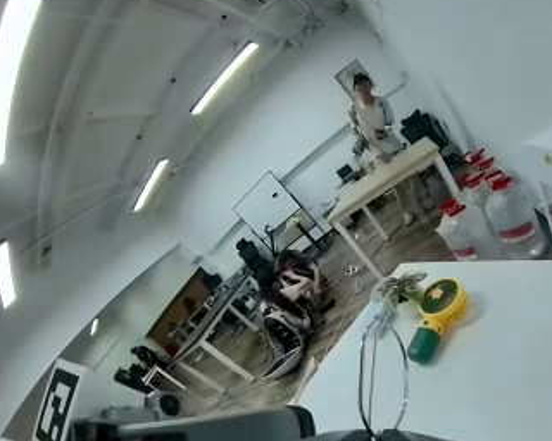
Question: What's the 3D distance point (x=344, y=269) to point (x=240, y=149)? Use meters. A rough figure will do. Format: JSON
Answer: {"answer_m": 3.4}

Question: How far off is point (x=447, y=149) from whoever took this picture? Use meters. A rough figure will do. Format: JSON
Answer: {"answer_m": 3.8}

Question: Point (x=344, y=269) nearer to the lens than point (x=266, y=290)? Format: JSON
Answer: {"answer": false}

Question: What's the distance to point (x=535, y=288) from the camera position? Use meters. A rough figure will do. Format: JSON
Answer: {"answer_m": 0.2}

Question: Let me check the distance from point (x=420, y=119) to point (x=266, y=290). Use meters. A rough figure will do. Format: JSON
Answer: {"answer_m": 3.6}

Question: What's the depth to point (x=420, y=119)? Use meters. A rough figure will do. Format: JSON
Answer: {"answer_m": 3.9}

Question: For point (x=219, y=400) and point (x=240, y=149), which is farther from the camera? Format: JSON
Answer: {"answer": "point (x=240, y=149)"}

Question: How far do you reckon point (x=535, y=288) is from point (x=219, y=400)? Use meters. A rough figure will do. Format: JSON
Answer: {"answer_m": 3.6}

